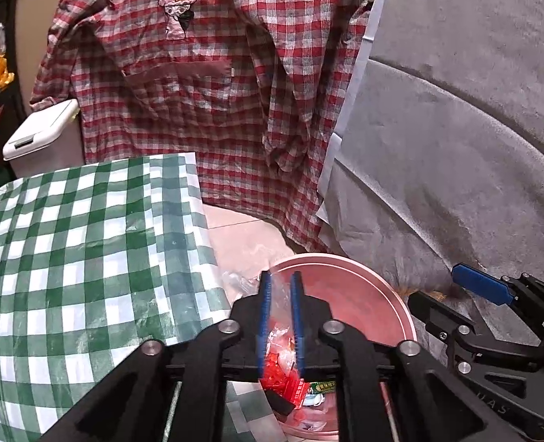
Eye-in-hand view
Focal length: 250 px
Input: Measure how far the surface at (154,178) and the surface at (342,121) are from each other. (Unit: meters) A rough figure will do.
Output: Approximately 0.33 m.
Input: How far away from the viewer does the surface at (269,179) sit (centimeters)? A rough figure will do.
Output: Depth: 66 cm.
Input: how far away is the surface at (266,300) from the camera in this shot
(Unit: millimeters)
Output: Maybe 99 mm.
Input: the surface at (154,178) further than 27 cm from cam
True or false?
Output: True.
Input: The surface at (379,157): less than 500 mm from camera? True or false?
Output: True.
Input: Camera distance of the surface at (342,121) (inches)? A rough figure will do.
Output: Somewhere near 16 in.
